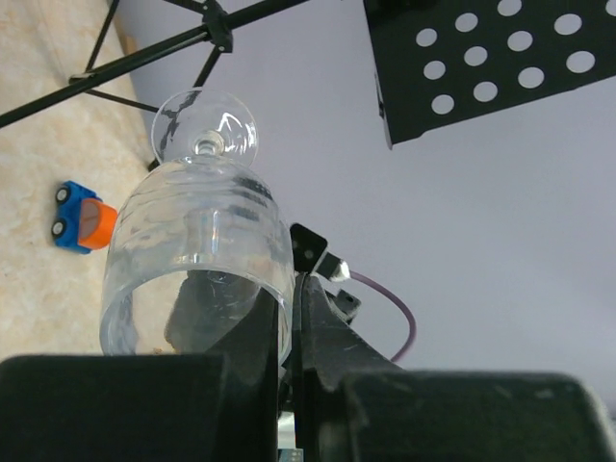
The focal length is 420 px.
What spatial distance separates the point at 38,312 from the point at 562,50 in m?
0.654

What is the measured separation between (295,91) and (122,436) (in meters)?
0.769

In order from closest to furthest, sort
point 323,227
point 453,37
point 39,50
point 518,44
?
point 518,44 < point 453,37 < point 39,50 < point 323,227

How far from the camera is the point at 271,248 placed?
0.133m

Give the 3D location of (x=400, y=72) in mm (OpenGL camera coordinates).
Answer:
(106, 182, -481)

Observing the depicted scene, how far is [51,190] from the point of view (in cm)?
55.1

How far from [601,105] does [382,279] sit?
1.465 ft

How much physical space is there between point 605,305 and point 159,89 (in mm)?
905

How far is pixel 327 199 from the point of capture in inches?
31.02

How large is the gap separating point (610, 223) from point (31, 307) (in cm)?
85.6

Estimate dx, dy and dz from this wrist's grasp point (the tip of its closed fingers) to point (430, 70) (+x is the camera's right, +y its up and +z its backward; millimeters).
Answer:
(141, 198, -317)

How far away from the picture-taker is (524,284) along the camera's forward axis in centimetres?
73.9

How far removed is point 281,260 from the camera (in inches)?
5.27

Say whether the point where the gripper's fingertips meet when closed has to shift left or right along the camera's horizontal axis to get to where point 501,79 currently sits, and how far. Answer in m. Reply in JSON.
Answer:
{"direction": "right", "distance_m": 0.205}

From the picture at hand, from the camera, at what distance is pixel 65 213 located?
1.778 feet

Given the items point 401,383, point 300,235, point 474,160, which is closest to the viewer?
point 401,383

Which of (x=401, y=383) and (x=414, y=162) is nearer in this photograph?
(x=401, y=383)

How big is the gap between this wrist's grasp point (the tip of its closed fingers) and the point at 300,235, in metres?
0.254

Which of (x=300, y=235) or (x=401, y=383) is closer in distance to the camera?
(x=401, y=383)

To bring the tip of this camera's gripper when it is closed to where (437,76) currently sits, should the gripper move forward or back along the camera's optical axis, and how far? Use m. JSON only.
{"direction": "forward", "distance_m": 0.312}

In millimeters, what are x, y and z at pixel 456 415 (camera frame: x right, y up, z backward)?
(11, -14, -32)

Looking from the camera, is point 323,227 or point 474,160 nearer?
point 474,160

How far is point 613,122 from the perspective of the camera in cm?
64.8

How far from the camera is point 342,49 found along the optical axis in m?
0.715

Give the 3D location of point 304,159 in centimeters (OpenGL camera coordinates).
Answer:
(-0.7, 13.4, -77.9)

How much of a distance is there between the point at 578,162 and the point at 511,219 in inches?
5.22

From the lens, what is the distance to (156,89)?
2.681 ft
